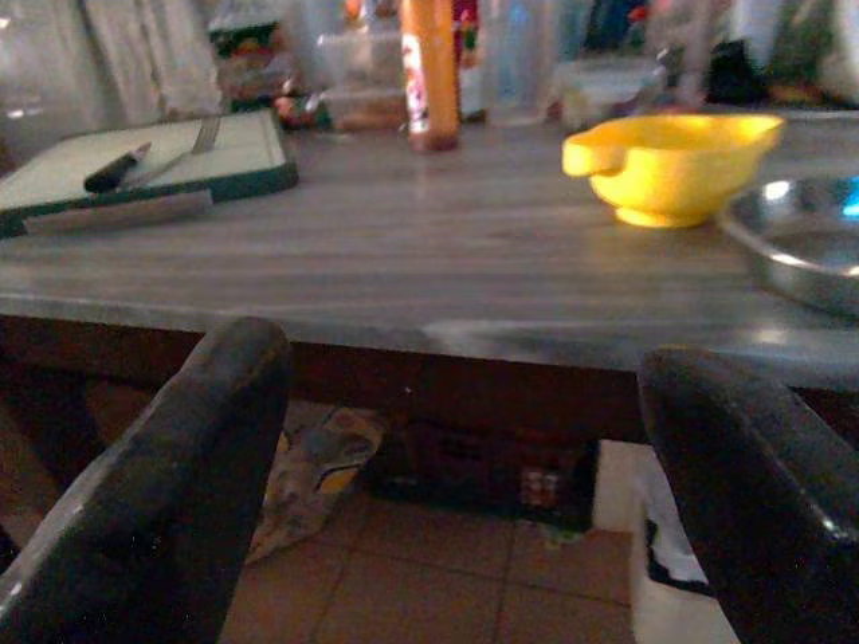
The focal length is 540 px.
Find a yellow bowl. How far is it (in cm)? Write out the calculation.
Position in the image: (666, 171)
Endpoints: (565, 171), (754, 171)
Size in pixels = 754 - 565 = 189 px
Real size ~ 10.3 cm
Depth = focal length * real size / size in pixels = 540 * 10.3 / 189 = 29.4 cm
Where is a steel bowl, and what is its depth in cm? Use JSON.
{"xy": [795, 227], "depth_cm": 28.9}
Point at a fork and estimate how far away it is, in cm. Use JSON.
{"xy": [210, 126], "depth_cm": 68.7}
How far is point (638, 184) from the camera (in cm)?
30.7
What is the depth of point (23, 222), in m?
0.440
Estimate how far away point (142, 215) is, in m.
0.436
